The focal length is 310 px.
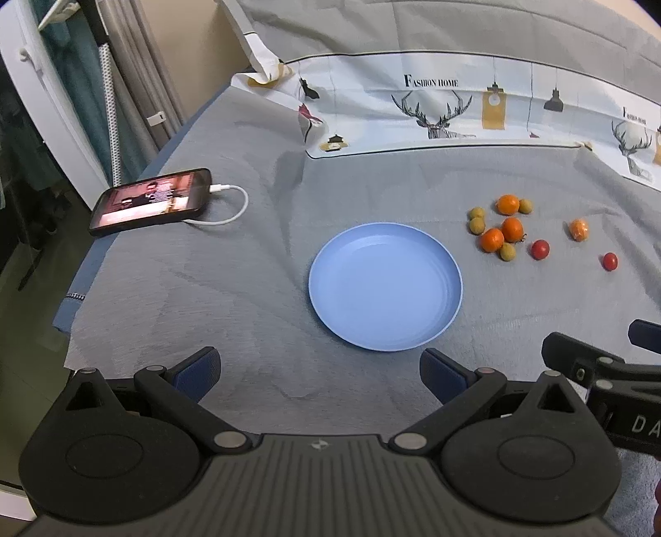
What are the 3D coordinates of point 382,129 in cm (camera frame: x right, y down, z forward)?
(13.5, -33.0, 62.6)

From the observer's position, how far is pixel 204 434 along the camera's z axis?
0.061 meters

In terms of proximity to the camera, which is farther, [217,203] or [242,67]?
[242,67]

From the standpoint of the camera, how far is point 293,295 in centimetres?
38.0

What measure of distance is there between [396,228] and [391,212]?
60 mm

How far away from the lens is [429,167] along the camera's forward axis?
1.749ft

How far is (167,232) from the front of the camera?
11.77 inches

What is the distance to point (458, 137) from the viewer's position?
1.878 ft

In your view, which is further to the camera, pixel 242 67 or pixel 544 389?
pixel 242 67

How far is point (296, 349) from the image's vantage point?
13.03 inches

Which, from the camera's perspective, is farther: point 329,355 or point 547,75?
point 547,75

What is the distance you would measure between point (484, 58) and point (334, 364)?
0.681m

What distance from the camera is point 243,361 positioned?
28.1cm

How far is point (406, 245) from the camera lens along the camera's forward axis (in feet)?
1.402

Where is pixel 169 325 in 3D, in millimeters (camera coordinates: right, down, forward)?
(-142, 46, 258)

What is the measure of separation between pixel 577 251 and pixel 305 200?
19.08 inches

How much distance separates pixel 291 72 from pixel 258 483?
64.7 cm

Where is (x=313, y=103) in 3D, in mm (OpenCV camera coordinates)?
(-19, -383, 605)

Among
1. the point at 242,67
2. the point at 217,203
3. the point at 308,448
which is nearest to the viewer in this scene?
the point at 308,448

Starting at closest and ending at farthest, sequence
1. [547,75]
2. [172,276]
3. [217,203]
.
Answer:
[172,276] < [217,203] < [547,75]

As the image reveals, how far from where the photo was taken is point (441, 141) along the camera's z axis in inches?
21.81

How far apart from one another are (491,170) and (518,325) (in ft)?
1.064

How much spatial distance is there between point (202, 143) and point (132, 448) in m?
0.418
